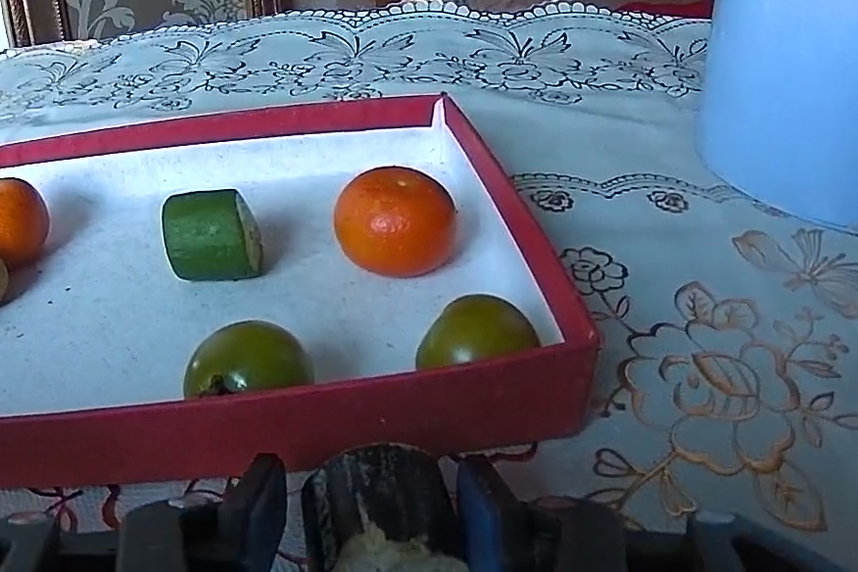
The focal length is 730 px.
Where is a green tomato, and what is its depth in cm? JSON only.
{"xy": [246, 355], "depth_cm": 18.4}
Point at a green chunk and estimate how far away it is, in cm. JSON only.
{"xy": [208, 226], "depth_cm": 24.9}
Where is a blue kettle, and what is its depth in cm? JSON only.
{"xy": [850, 63], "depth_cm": 25.7}
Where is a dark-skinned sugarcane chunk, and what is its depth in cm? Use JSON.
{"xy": [382, 531], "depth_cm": 11.7}
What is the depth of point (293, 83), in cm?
46.6
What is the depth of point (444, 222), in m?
0.25
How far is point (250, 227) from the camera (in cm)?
25.8
